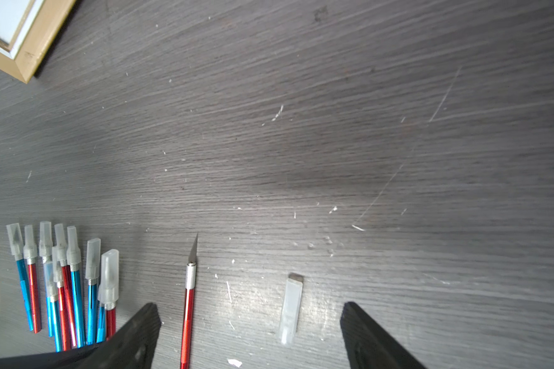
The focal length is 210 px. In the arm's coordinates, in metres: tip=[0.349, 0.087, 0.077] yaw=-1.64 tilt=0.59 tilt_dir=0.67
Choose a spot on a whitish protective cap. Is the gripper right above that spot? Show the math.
Whitish protective cap: at (92, 256)
Going straight down, the gripper lands at: (293, 263)
Offset right in the image ≈ -0.219 m
Offset up in the image ≈ -0.023 m (measured in the arm's xy plane; from this camera angle, the point appears above the landing spot)
Image right, in the arm's axes = (cos(yaw), sin(yaw)) = (cos(-1.64), sin(-1.64)) = (-0.069, -0.998)
Image up, in the arm's axes = (-sin(yaw), cos(yaw)) = (0.998, -0.069)
Move = offset right × image right + offset up × image up = -0.219 × (-0.069, -0.998) + (-0.023) × (0.998, -0.069) = (-0.008, 0.220) m
New position = tip + move = (0.349, 0.087) + (-0.008, 0.220) = (0.341, 0.307) m
Length of the move = √((-0.008)² + 0.220²) = 0.220 m
Lined up (within 0.02 m)? 0.220 ≥ 0.02, so no
